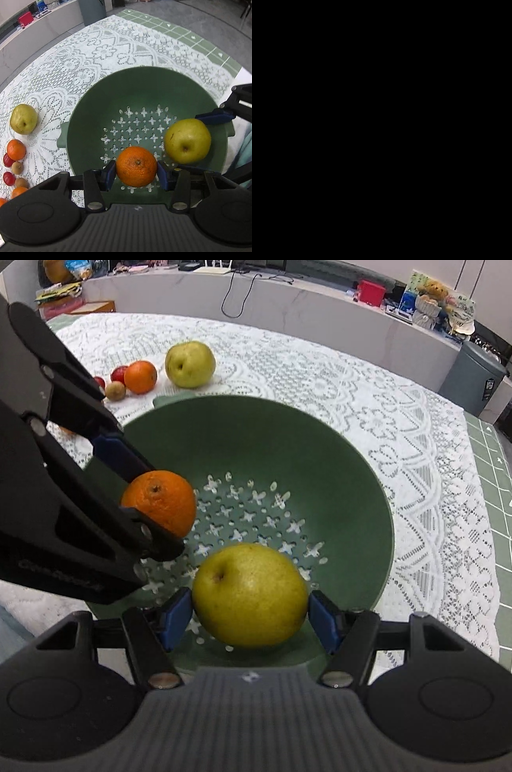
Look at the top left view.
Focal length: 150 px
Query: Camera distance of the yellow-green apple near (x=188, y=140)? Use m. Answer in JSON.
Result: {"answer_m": 0.149}
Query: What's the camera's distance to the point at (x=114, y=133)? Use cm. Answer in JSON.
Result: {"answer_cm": 25.0}
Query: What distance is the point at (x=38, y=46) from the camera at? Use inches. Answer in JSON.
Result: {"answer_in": 43.2}
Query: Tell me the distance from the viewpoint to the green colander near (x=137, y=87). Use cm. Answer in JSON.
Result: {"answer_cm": 22.3}
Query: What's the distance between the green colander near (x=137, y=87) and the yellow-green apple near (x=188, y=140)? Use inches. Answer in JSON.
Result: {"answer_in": 4.7}
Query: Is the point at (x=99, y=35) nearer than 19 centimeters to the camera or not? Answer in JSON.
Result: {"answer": false}
